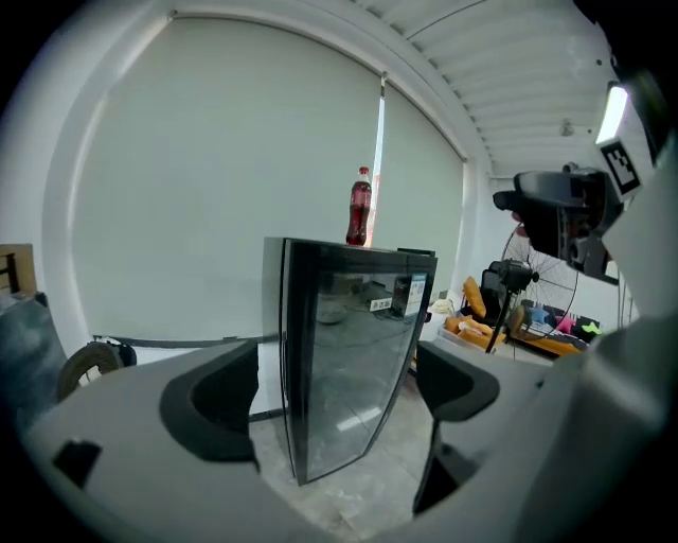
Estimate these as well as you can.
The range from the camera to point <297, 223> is 0.78 m.
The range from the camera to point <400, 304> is 0.33 m.
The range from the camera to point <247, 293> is 0.73 m.
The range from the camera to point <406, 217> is 1.19 m.
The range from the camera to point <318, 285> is 0.21 m.
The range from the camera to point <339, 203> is 0.87 m.
